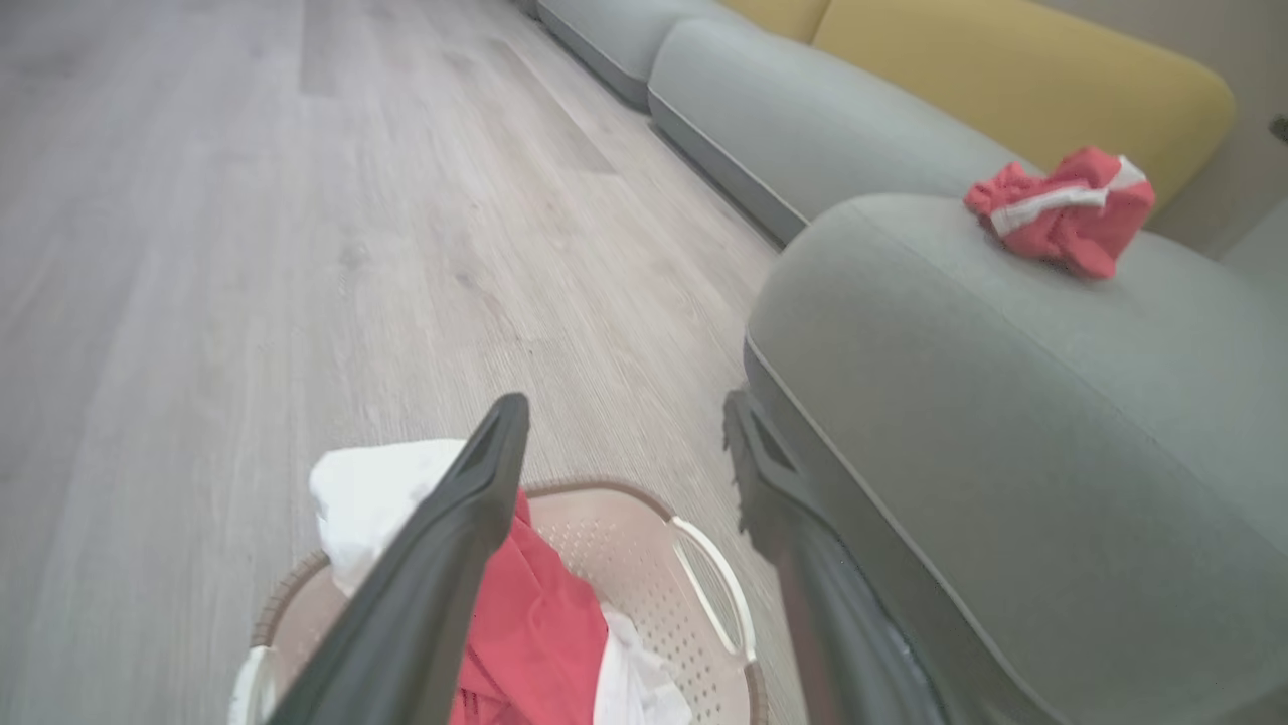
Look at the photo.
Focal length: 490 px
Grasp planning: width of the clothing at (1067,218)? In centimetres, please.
That'd be about 10 centimetres.
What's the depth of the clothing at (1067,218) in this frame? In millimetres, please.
It's about 462 millimetres away.
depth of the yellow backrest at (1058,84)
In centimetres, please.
The camera is 117 centimetres from the yellow backrest at (1058,84).
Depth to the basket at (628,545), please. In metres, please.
It's 0.45 metres away.
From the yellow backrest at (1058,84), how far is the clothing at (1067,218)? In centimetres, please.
Close to 108 centimetres.
